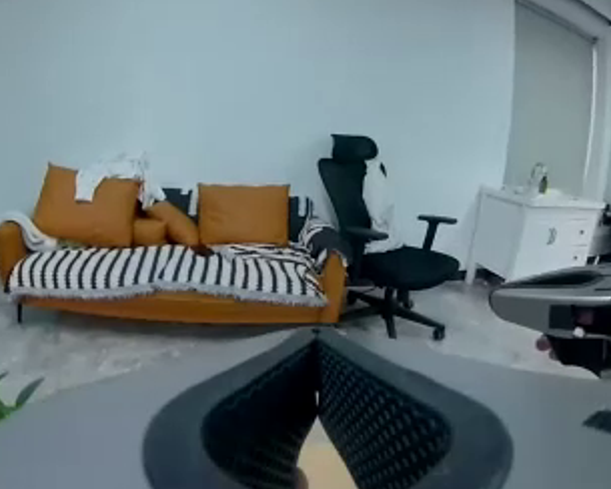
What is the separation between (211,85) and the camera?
63.19 inches

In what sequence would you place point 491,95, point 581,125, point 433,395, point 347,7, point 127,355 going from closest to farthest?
1. point 433,395
2. point 127,355
3. point 347,7
4. point 491,95
5. point 581,125

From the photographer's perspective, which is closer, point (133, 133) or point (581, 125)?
point (133, 133)

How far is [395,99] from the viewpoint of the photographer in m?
1.825

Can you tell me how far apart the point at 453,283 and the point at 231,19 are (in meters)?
2.527

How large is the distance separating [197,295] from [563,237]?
2.500 m

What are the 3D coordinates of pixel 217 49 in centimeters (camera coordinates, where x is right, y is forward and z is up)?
(-54.6, 153.6, 115.9)

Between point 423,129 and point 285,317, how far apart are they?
1551mm

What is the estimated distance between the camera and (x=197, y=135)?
169.3 centimetres

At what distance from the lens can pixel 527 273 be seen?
193.4 cm

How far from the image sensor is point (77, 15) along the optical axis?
4.202 ft

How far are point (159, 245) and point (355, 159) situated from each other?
124.6 cm

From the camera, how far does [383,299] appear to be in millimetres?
1758

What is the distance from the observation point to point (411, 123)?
1900 millimetres

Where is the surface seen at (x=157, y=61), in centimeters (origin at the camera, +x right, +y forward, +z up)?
(-91.2, 149.5, 107.1)

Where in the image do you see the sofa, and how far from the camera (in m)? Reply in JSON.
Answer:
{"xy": [175, 249], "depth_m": 1.545}

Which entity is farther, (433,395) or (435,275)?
(435,275)

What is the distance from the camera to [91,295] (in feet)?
4.036
